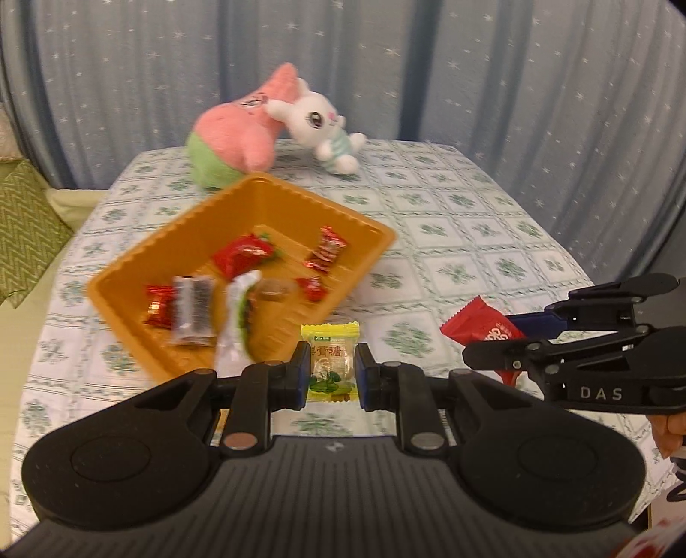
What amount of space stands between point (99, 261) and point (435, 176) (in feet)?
1.995

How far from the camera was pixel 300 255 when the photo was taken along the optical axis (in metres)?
0.399

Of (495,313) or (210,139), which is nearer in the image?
(495,313)

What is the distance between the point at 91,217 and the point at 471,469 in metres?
0.598

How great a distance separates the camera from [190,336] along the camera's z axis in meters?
0.280

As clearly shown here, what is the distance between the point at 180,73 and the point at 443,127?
2.410 feet

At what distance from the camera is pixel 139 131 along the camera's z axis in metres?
0.789

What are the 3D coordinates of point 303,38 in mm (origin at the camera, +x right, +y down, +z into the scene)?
(-76, -567, 627)

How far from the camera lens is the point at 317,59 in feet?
2.202

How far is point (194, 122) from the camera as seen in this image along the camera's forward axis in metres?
0.778

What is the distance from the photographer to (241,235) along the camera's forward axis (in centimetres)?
41.0

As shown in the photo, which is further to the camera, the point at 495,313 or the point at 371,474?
the point at 495,313

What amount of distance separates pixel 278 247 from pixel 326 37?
595 mm

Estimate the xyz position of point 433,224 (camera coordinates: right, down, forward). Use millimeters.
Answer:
(150, -72, 471)

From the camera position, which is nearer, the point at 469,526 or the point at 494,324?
the point at 469,526

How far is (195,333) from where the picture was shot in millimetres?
283

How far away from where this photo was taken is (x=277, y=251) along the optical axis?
38.5 cm

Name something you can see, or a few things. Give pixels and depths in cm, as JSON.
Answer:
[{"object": "orange tray", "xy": [129, 274], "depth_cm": 28.7}, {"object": "yellow candy", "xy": [330, 367], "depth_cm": 14.1}]
